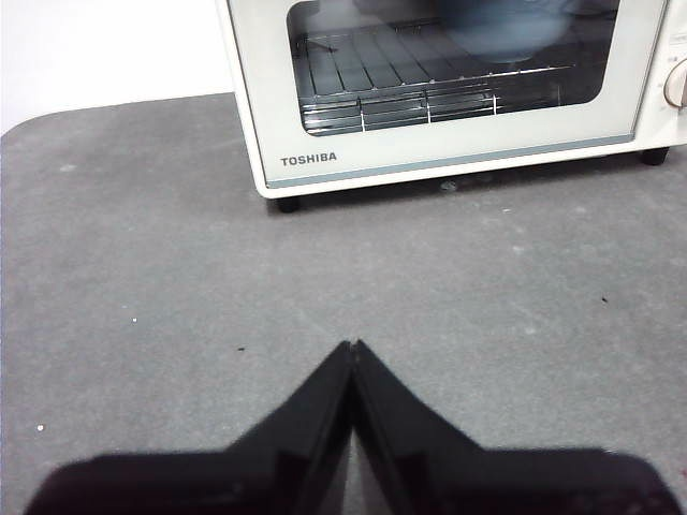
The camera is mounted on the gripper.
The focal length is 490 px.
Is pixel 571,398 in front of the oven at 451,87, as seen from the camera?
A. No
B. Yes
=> B
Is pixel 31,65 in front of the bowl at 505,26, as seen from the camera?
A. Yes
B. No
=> B
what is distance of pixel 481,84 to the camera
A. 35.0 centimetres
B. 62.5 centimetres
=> A
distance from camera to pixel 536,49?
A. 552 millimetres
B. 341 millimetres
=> B
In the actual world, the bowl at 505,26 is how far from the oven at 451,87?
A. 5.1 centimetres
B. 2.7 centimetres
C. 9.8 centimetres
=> A
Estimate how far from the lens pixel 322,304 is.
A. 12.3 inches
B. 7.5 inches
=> A
